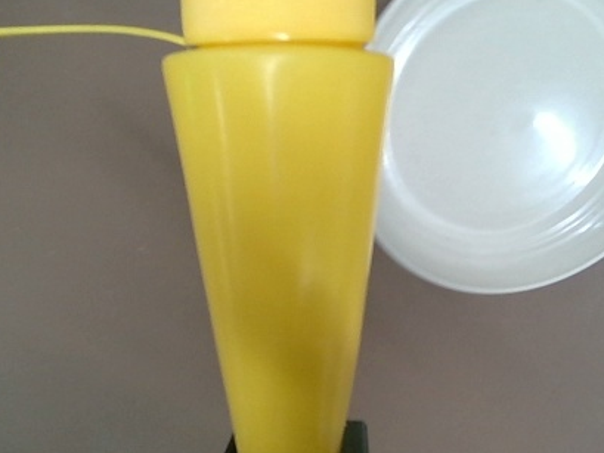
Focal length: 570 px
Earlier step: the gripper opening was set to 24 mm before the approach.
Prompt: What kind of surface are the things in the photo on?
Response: They are on a plain, smooth, brownish-grey surface.

Prompt: Distance between pixel (408,313) and the beige-white plate at (538,114) please
Response: 14.7 cm

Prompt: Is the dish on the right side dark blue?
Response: No, it's whitish.

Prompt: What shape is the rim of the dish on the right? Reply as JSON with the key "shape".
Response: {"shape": "round"}

Prompt: Between pixel (576,419) and pixel (71,279), which is nearer the lens?
Response: Pixel (71,279)

Prompt: Tell me the distance from the camera to the yellow squeeze bottle at (279,260).
Response: 9.7 cm

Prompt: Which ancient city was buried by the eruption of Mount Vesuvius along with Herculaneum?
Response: Pompeii was buried by the eruption in AD 79.

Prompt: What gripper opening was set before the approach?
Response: The gripper opening was set to 24 mm.

